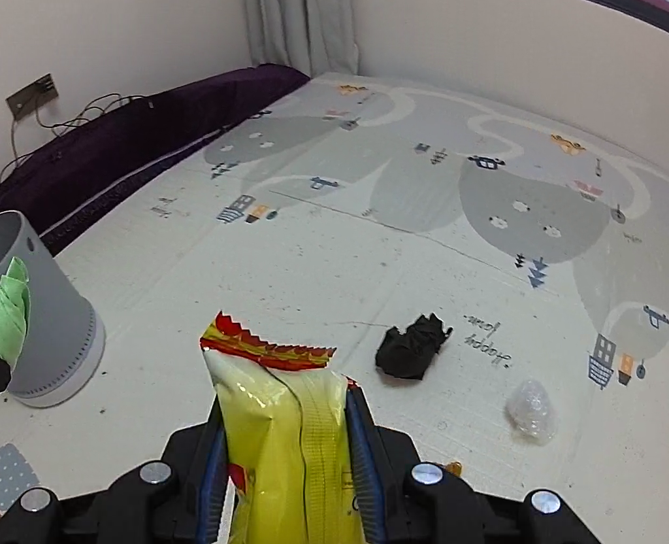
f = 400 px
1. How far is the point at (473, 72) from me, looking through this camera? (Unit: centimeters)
128.5
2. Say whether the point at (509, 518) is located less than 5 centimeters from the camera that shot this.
no
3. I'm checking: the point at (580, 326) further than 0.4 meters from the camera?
yes
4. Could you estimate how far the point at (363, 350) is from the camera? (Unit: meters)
0.619
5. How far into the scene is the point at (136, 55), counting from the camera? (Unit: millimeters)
1144
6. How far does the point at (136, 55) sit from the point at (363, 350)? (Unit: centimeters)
126.6
